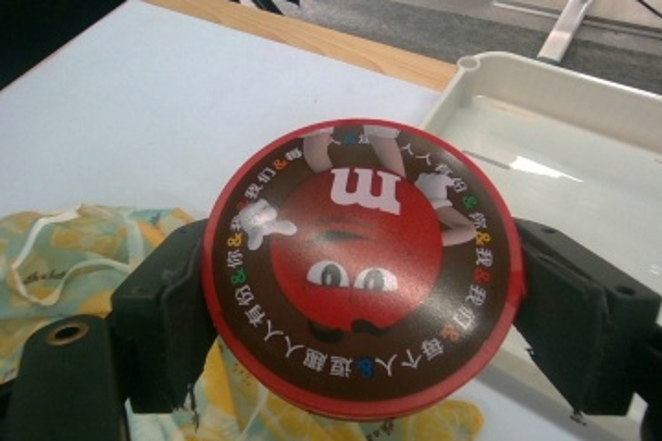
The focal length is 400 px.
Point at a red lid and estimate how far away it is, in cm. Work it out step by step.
Position in the image: (363, 261)
Edge pixels: (262, 151), (461, 383)
Span in pixels = sqrt((461 - 262)**2 + (383 - 151)**2) = 306 px
Physical span ~ 6.4 cm
Distance = focal length * physical span / span in pixels = 400 * 6.4 / 306 = 8.4 cm
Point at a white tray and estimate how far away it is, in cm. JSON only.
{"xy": [594, 151], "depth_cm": 28.1}
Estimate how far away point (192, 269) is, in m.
0.077
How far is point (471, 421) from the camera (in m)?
0.190
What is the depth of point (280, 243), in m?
0.084
